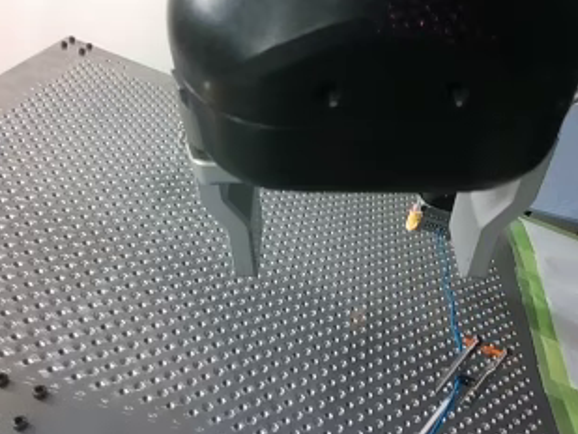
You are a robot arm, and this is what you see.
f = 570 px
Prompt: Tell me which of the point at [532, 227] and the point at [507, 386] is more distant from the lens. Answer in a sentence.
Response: The point at [532, 227] sits farther back.

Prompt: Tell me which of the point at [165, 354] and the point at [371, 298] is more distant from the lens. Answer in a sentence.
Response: The point at [371, 298] sits farther back.

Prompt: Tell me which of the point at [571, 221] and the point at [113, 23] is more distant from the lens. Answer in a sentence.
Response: The point at [113, 23] sits farther back.

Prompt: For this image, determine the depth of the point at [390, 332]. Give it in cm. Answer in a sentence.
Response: It's 64.7 cm away.

